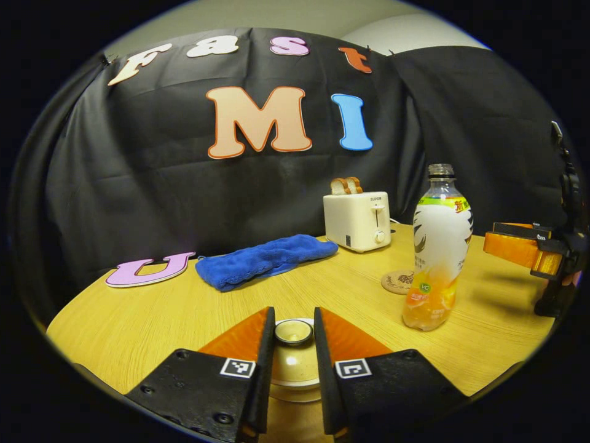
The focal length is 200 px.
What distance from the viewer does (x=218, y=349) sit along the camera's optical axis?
0.083 meters

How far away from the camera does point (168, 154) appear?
49.0 cm

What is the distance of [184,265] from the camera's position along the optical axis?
47.1cm

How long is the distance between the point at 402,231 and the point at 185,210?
0.746 m

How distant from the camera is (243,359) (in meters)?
0.075

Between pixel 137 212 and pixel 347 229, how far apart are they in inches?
25.12

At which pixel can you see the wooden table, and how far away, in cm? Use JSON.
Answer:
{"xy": [149, 320], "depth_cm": 20.6}

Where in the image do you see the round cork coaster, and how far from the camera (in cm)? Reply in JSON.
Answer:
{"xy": [398, 282], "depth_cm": 27.5}

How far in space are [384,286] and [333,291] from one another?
0.274 ft

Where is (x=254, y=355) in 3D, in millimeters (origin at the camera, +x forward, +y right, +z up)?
(81, -22, -81)

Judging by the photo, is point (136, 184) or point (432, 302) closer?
point (432, 302)

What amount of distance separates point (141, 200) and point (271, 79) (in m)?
0.664

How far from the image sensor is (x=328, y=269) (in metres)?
0.390

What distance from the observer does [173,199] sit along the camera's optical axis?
0.528 metres

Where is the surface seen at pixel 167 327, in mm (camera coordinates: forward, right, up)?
(198, -183, -171)

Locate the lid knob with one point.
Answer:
(294,332)

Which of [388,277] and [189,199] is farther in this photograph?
[189,199]

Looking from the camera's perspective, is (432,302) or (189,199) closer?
(432,302)

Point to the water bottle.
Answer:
(439,245)

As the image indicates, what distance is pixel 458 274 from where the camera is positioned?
0.134m

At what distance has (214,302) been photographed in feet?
0.933

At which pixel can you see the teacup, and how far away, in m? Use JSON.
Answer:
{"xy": [295, 368], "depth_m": 0.127}
